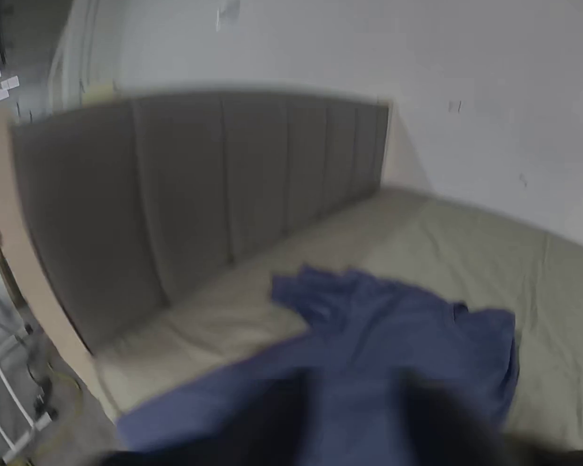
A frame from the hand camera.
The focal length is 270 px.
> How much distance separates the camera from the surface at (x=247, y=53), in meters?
That's 1.356 meters.
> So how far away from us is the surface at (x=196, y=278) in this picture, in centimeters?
Around 46.0 centimeters.
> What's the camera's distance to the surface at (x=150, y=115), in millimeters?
I'd say 314 millimeters.
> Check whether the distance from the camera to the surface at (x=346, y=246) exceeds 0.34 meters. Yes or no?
yes
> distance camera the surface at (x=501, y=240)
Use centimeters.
59.4 centimeters.
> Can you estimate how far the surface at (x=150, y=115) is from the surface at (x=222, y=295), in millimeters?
Estimated: 298 millimeters.
